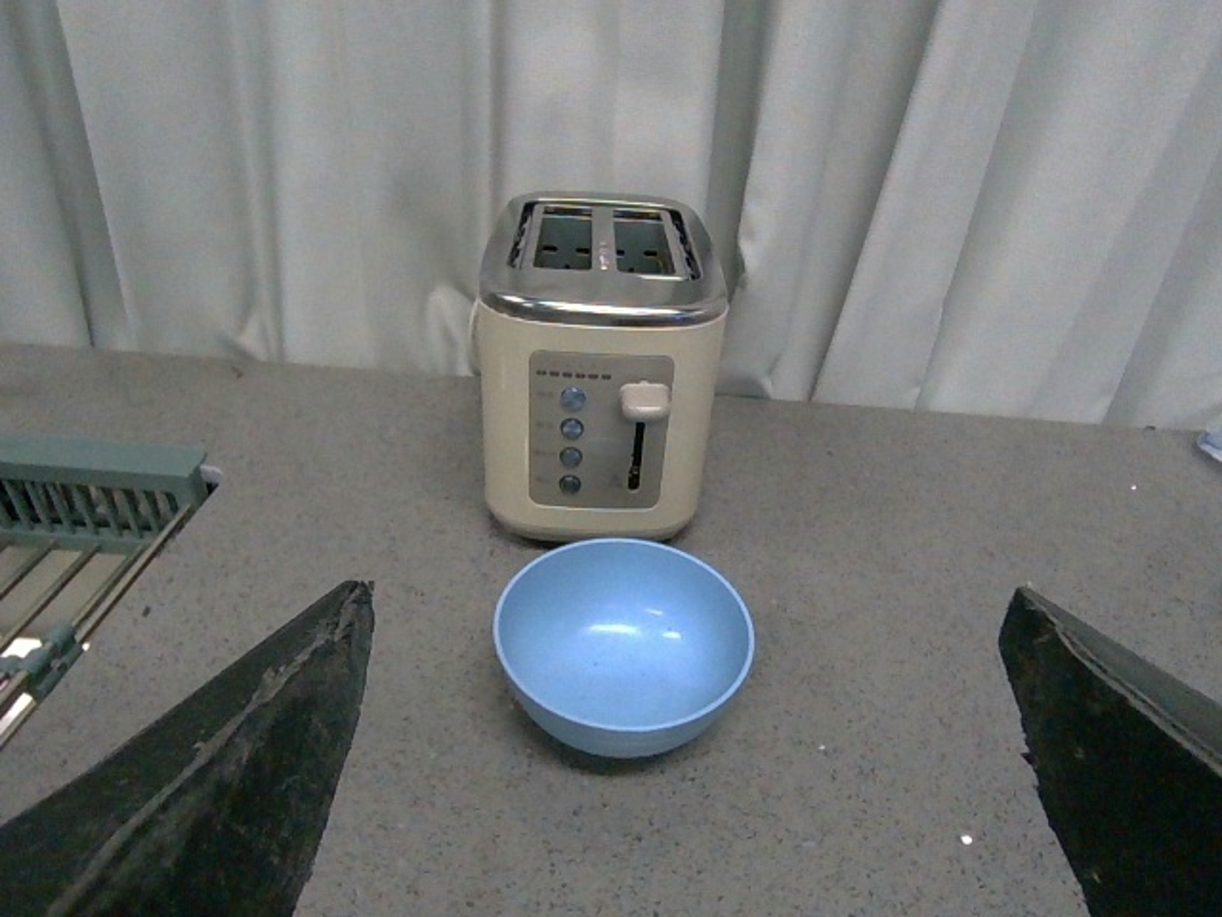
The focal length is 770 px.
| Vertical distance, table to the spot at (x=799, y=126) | 0.25 meters |
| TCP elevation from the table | 0.26 meters |
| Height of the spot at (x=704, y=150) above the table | 0.23 meters |
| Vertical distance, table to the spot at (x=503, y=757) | 0.00 meters |
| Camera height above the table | 0.33 meters |
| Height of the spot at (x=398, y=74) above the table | 0.26 meters |
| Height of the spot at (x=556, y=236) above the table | 0.18 meters |
